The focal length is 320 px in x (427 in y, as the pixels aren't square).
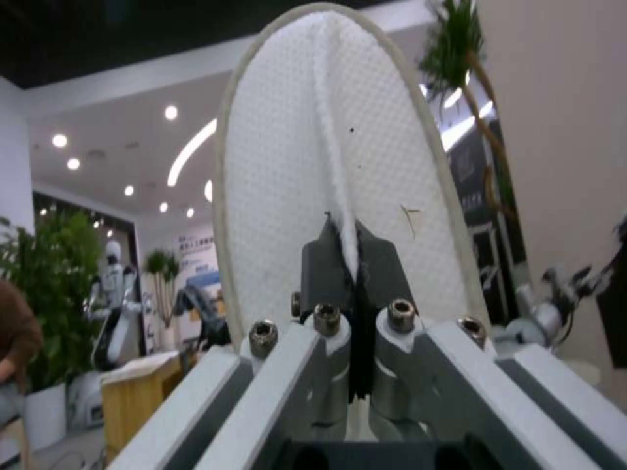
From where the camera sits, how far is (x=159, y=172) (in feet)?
16.654

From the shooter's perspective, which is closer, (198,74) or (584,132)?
(584,132)

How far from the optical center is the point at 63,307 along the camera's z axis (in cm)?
292.2

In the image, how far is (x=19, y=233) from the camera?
2.844 m

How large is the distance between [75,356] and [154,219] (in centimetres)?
322.1

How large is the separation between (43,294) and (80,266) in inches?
15.93

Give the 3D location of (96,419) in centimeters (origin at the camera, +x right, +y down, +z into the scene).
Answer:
(-195.0, 123.7, 282.9)

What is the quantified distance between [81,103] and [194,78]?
1285 millimetres

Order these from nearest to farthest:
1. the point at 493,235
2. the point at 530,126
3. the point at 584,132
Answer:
the point at 584,132 < the point at 530,126 < the point at 493,235

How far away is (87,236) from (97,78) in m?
1.386

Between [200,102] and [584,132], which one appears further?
[200,102]

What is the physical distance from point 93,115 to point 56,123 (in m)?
0.404

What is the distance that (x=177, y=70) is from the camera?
368.0cm

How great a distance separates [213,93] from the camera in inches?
155.65

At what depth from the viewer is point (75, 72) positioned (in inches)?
142.34

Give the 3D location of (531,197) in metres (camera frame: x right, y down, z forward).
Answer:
(1.122, -0.149, 1.632)

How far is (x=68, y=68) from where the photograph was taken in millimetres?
3557

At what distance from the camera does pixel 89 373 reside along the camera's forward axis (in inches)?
118.72

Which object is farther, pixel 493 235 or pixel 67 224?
pixel 67 224

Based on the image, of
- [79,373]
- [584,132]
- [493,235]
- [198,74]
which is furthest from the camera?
[198,74]

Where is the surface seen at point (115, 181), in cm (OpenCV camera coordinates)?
(-311.8, -64.5, 496.6)

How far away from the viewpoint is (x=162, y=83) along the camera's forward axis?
11.943ft

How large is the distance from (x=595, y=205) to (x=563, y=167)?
187 millimetres
